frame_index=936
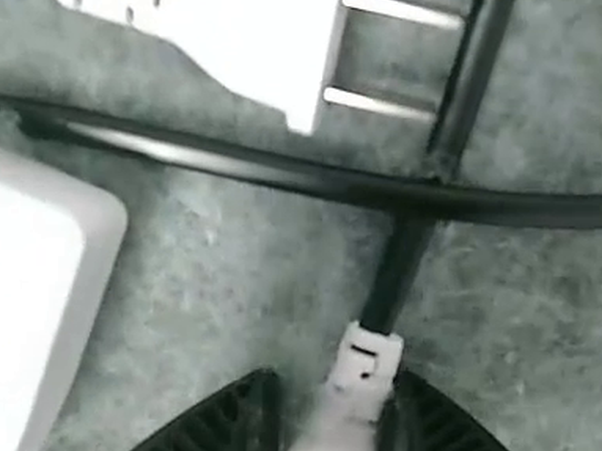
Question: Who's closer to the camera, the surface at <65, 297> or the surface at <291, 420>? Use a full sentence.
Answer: From the camera's viewpoint, the closer of the surface at <65, 297> and the surface at <291, 420> is the surface at <65, 297>.

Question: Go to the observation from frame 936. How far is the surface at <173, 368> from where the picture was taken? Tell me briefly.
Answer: The surface at <173, 368> sits 129 mm from the camera.

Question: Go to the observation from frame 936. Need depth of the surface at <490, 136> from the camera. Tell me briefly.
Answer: The depth of the surface at <490, 136> is 115 mm.

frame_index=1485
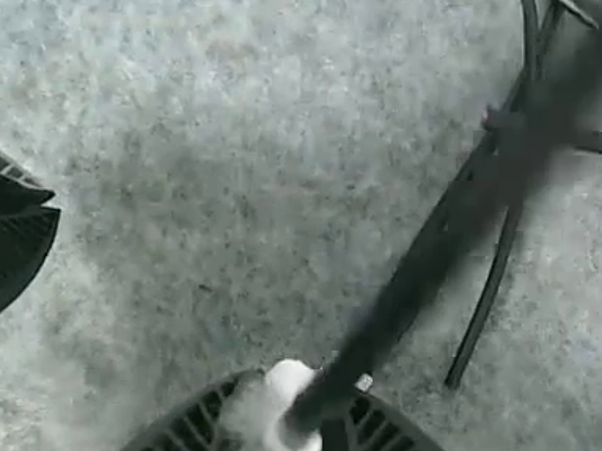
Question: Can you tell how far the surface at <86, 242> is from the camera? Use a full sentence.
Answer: In camera coordinates, the surface at <86, 242> has a depth of 215 mm.

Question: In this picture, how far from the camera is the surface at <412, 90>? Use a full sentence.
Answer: Looking through the camera, the surface at <412, 90> is about 198 mm away.

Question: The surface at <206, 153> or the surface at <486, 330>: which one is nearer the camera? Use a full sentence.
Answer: Comparing the surface at <206, 153> and the surface at <486, 330>, the smaller distance from the camera belongs to the surface at <486, 330>.

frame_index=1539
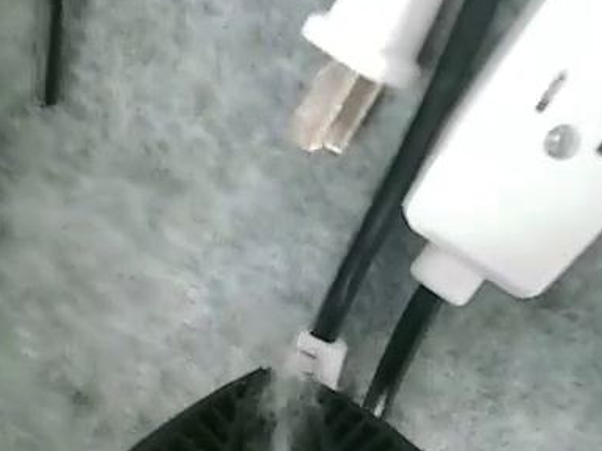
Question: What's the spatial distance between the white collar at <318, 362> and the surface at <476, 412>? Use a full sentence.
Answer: Measured in 3D, the distance from the white collar at <318, 362> to the surface at <476, 412> is 38 mm.

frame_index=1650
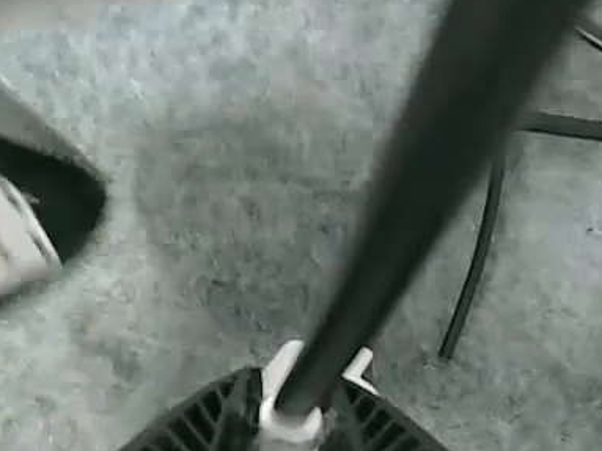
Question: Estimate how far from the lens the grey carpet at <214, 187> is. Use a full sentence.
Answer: The grey carpet at <214, 187> is at a depth of 232 mm.

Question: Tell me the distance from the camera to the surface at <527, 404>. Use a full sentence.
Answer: Looking through the camera, the surface at <527, 404> is about 184 mm away.

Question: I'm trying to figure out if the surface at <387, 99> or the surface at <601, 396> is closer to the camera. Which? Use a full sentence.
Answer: From the camera's viewpoint, the closer of the surface at <387, 99> and the surface at <601, 396> is the surface at <601, 396>.

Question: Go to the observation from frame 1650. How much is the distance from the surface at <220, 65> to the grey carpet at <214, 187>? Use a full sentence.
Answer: Measured point to point, the surface at <220, 65> and the grey carpet at <214, 187> are 40 mm apart.

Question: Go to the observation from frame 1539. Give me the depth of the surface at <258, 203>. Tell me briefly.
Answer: The depth at the surface at <258, 203> is 146 mm.

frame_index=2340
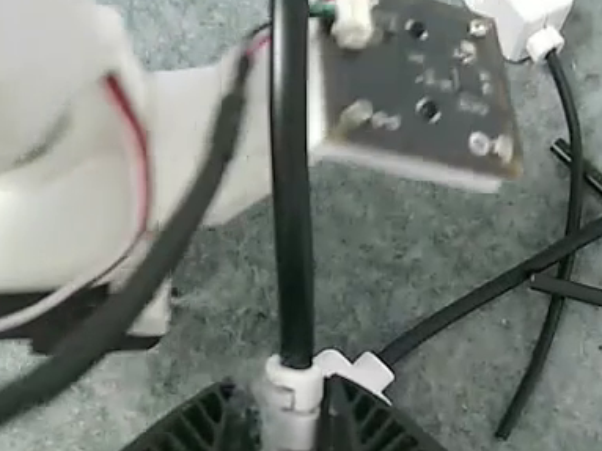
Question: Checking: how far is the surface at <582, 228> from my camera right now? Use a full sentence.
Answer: The picture puts the surface at <582, 228> at a depth of 227 mm.

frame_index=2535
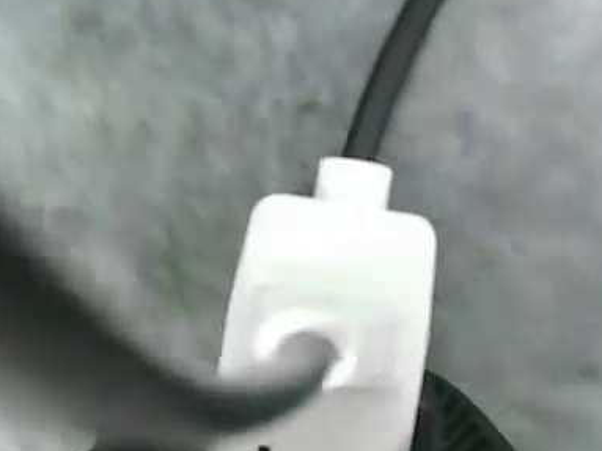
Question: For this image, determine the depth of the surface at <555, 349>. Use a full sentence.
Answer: Looking through the camera, the surface at <555, 349> is about 128 mm away.

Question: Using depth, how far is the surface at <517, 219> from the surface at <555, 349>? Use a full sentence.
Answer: As the crow flies, the surface at <517, 219> to the surface at <555, 349> is 25 mm.

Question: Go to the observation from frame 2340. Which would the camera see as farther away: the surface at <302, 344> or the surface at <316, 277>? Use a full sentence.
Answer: Looking at the surface at <302, 344> and the surface at <316, 277>, the one further back is the surface at <316, 277>.

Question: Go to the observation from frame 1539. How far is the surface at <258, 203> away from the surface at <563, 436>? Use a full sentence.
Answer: From the surface at <258, 203> to the surface at <563, 436> it is 84 mm.

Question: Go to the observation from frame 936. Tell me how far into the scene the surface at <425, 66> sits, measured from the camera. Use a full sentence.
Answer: The distance from the camera to the surface at <425, 66> comes out to 113 mm.

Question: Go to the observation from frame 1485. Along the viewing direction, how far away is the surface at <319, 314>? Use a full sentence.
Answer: The range from the camera to the surface at <319, 314> is 189 mm.

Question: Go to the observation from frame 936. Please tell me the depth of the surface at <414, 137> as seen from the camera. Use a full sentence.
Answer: From the look of it, the surface at <414, 137> is 116 mm from the camera.

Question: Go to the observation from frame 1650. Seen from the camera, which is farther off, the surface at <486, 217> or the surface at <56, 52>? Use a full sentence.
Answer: Given the surface at <486, 217> and the surface at <56, 52>, the farther one from the lens is the surface at <56, 52>.

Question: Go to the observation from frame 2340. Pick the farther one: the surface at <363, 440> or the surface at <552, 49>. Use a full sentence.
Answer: Comparing the surface at <363, 440> with the surface at <552, 49>, the object at greater depth is the surface at <552, 49>.

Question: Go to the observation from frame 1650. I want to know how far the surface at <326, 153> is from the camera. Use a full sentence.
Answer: The picture puts the surface at <326, 153> at a depth of 221 mm.

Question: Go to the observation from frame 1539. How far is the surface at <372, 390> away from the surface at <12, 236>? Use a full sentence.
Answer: In the real scene, the surface at <372, 390> and the surface at <12, 236> are separated by 83 mm, point to point.

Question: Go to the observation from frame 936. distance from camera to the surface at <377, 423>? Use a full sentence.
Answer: The camera is separated from the surface at <377, 423> by 125 mm.

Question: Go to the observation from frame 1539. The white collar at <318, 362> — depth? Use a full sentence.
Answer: The distance from the camera to the white collar at <318, 362> is 149 mm.

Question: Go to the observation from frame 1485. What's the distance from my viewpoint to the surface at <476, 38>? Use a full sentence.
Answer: The surface at <476, 38> lies at roughly 197 mm from the camera.

